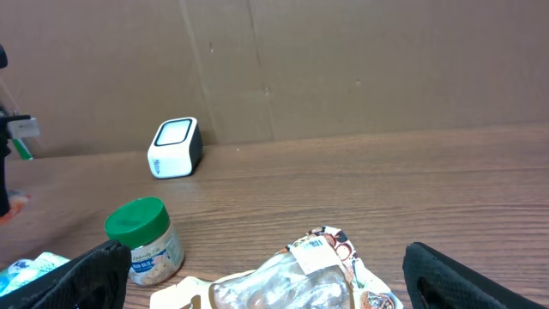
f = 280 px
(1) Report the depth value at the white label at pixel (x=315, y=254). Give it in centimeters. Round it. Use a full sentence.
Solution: In this image, the depth of the white label at pixel (x=315, y=254) is roughly 28 centimeters.
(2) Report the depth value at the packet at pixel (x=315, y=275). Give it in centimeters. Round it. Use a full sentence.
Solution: In this image, the depth of the packet at pixel (x=315, y=275) is roughly 26 centimeters.
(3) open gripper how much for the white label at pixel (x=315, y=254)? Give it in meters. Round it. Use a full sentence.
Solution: The span of the white label at pixel (x=315, y=254) from edge to edge is 0.04 meters.
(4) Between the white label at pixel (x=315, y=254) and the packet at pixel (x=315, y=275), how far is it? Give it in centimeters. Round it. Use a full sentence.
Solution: A straight line from the packet at pixel (x=315, y=275) to the white label at pixel (x=315, y=254) would be 3 centimeters long.
